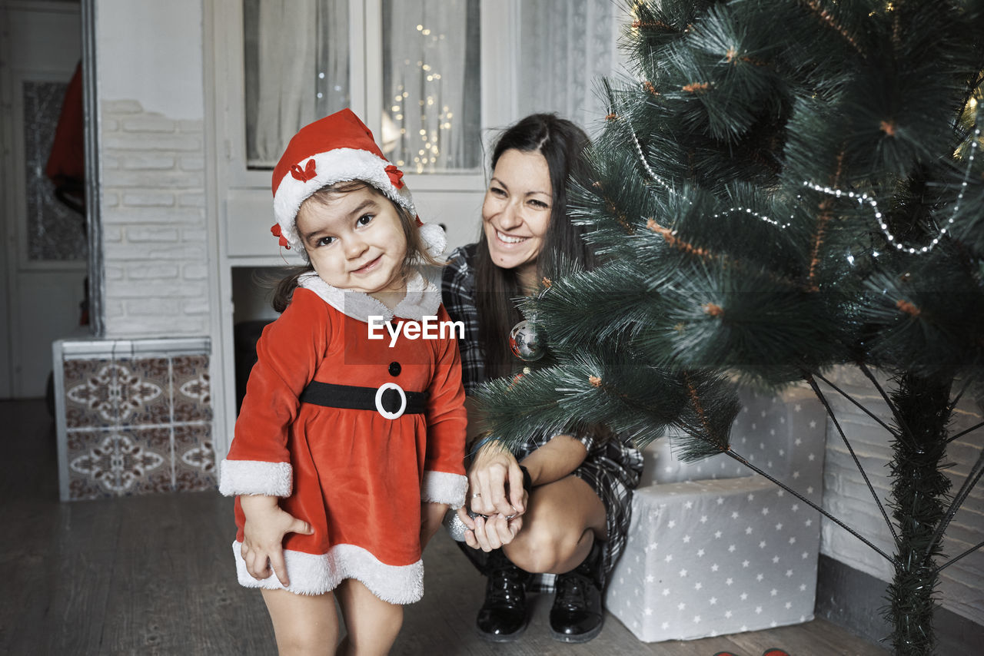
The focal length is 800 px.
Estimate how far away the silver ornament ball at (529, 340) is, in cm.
115.2
